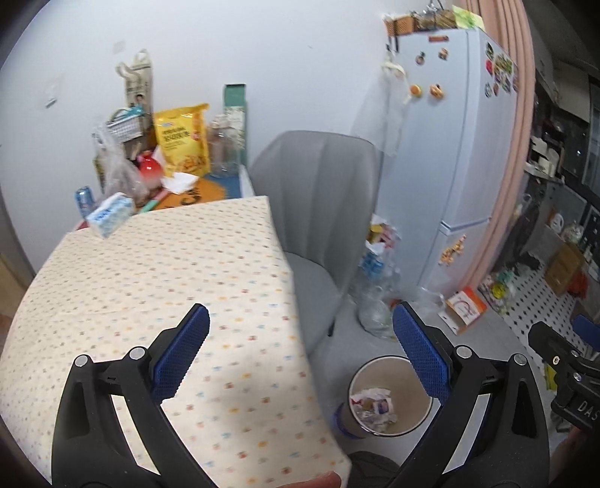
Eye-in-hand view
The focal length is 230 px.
Prompt: Can the camera see the dotted tablecloth table right now?
Response: Yes.

Prompt: Distance of the spot at pixel column 232, row 163 from camera < 400 mm?
Response: No.

Prompt: At what distance from the camera does the spot at pixel column 197, row 377 appear?
Response: Depth: 225 mm.

Prompt: At which pixel can you see the tissue pack, and how far away, in millimeters?
Response: column 111, row 214, 464 mm

